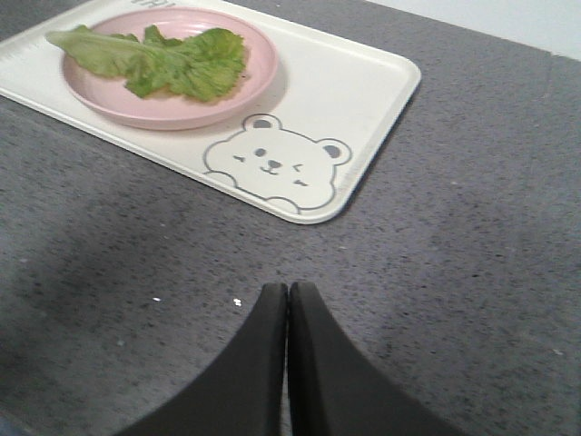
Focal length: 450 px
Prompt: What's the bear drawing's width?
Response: 10 centimetres.

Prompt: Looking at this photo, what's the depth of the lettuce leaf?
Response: 44 centimetres.

